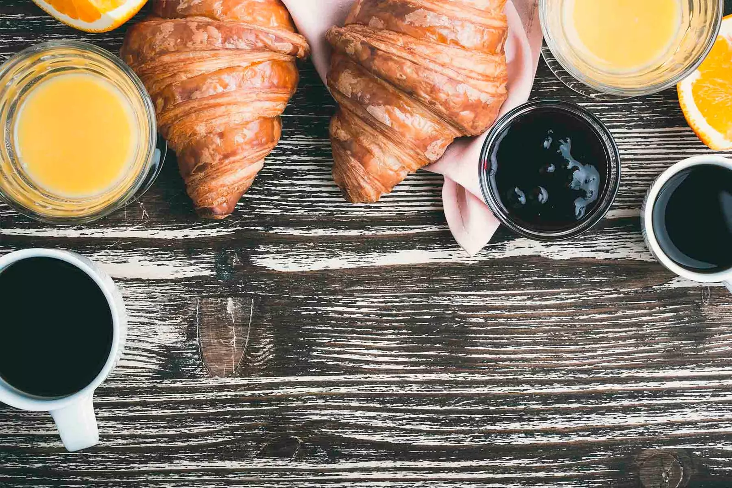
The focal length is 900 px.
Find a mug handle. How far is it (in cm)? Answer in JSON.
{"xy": [77, 424], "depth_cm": 46.4}
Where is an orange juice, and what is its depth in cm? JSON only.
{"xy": [75, 135], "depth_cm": 46.6}
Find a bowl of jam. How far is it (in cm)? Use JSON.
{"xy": [549, 170], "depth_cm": 46.3}
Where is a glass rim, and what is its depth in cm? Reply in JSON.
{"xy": [607, 191], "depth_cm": 46.9}
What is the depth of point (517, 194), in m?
0.470
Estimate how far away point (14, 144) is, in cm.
47.0
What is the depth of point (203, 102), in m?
0.459
